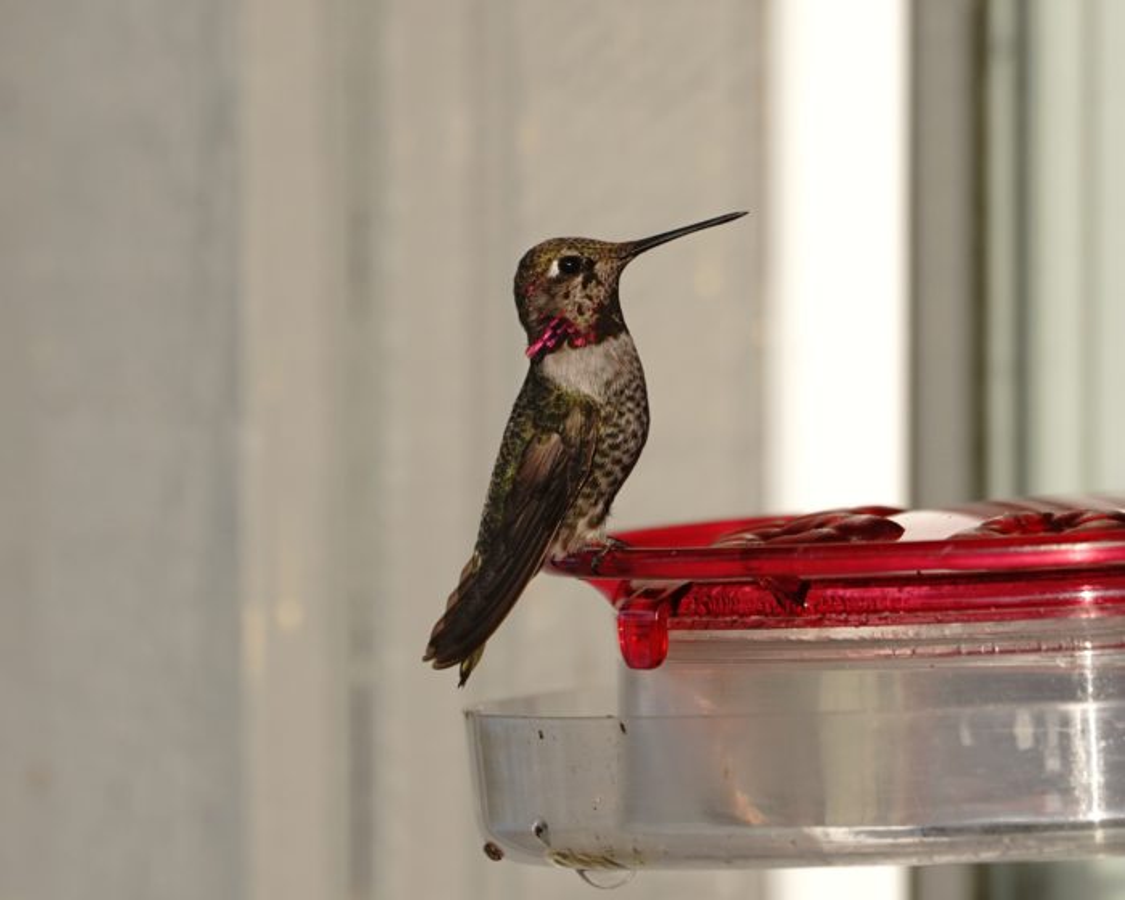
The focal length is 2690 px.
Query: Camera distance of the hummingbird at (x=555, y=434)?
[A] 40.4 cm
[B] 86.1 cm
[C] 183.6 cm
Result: [A]
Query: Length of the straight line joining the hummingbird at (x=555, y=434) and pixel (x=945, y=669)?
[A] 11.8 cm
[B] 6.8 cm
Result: [B]
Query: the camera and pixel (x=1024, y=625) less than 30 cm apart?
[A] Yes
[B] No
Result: [B]
